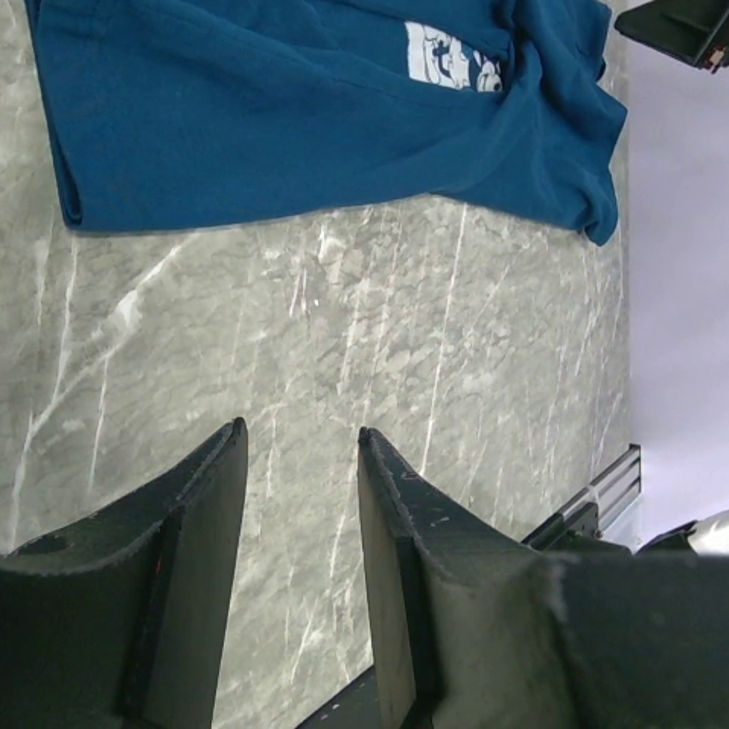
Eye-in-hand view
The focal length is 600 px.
Question: How far ahead, along the approach direction, is the blue cloth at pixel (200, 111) from the gripper fingers?
A. 19 centimetres
B. 9 centimetres
Answer: A.

Question: Tell me the sideways offset of the blue cloth relative to the end effector.
A. right 6 centimetres
B. left 6 centimetres
Answer: B.

